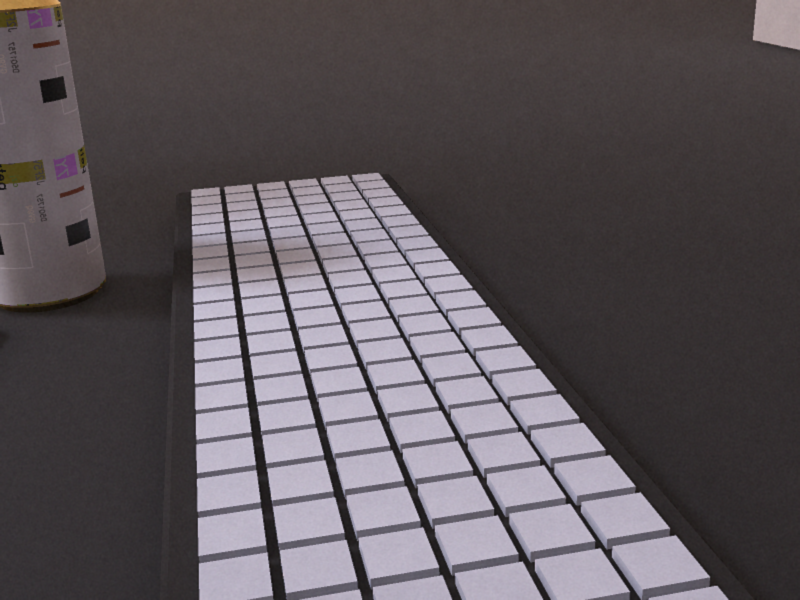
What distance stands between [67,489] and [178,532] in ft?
0.213

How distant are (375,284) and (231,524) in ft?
0.585

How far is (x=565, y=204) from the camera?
55.1 cm

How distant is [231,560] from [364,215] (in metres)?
0.285

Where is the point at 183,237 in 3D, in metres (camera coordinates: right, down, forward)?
(-0.109, -0.031, 0.474)

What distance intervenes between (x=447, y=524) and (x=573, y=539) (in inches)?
1.20

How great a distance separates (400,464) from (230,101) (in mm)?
745

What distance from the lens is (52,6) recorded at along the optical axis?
1.292 ft

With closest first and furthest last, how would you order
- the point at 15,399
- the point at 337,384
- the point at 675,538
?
1. the point at 675,538
2. the point at 337,384
3. the point at 15,399

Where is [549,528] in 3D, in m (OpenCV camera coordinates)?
(0.036, 0.055, 0.228)

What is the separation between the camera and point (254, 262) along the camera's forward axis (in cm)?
42.4

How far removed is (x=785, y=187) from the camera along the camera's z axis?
565 mm

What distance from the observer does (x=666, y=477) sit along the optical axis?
278mm

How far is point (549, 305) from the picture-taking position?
0.407m

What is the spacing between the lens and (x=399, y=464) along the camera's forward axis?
0.867 ft

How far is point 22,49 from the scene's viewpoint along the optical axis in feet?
1.261

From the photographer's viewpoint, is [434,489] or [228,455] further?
[228,455]

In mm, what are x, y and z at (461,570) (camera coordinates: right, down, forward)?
(14, 62, 218)

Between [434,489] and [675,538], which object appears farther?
[434,489]

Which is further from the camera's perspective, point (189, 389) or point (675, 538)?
point (189, 389)

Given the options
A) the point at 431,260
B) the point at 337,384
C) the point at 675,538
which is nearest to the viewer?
the point at 675,538

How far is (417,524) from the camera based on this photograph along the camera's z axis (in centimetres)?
23.4
